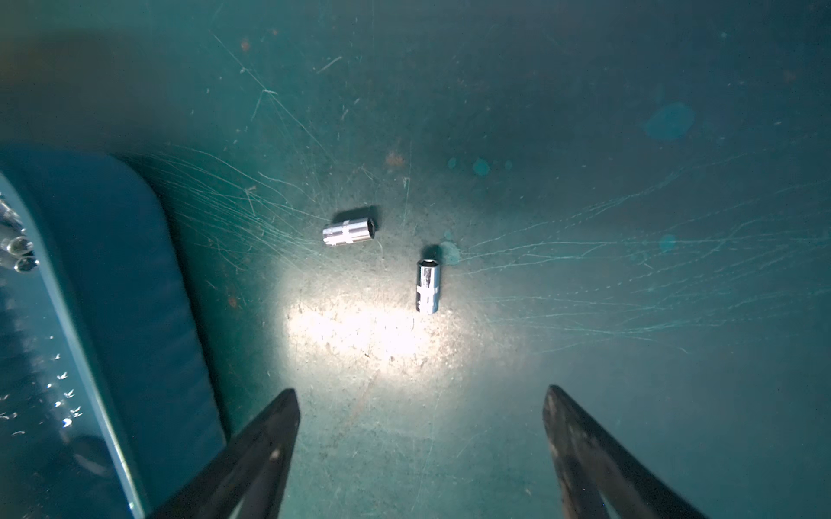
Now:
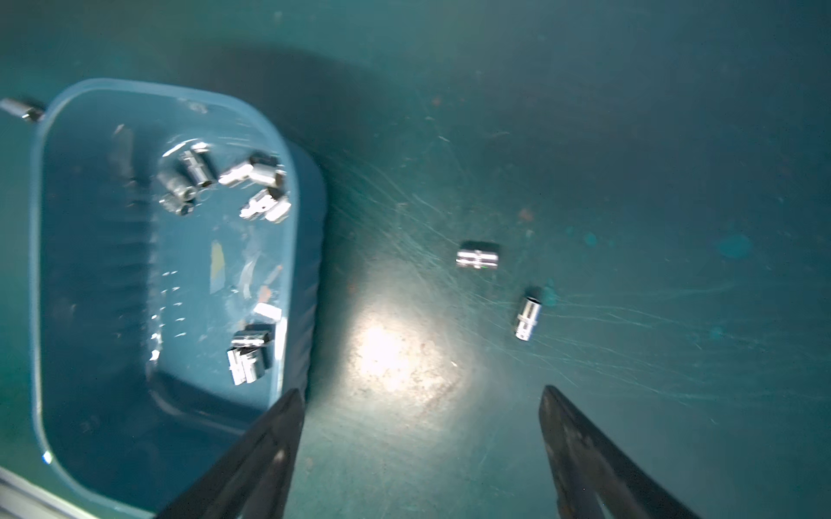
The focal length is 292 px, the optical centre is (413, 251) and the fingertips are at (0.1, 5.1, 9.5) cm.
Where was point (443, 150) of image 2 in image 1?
[273, 107]
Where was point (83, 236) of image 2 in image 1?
out of view
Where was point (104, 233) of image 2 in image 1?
out of view
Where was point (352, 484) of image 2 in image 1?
[306, 501]
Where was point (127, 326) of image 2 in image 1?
[20, 403]
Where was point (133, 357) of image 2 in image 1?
[42, 432]
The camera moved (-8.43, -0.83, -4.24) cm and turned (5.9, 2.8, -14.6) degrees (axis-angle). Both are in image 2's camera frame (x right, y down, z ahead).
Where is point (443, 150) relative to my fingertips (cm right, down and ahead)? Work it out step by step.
Same point in image 1: (273, 107)
Lens distortion: small
Without the rotation = (273, 107) rotated by (-5.9, -2.8, 14.6) degrees = (299, 109)
Disparity in x = 299 - 443 = -144 px
Pixels from centre = 299 - 413 = -114 px
Depth = (focal length * move right - pixels from centre * move ahead) / disparity = (292 * (-8.43) - (-114) * (-4.24)) / (-144) = (-2461.56 - 483.36) / (-144) = -2944.92 / (-144) = 20.5 cm
Right of the camera: about 2.1 cm
Down from the camera: about -6.5 cm
From the fingertips = (right, down, depth) - fingertips = (2.1, -6.5, 20.5) - (0.1, 5.1, 9.5) = (2.0, -11.6, 11.0) cm
Would closing now pinch that exact spot? no
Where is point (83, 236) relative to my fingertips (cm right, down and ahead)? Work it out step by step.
Same point in image 1: out of view, so can't triangulate
Estimated depth: about 19.0 cm
Right of the camera: about -21.6 cm
Down from the camera: about -0.8 cm
From the fingertips = (right, down, depth) - fingertips = (-21.6, -0.8, 19.0) - (0.1, 5.1, 9.5) = (-21.7, -5.9, 9.5) cm
Would closing now pinch that exact spot? no
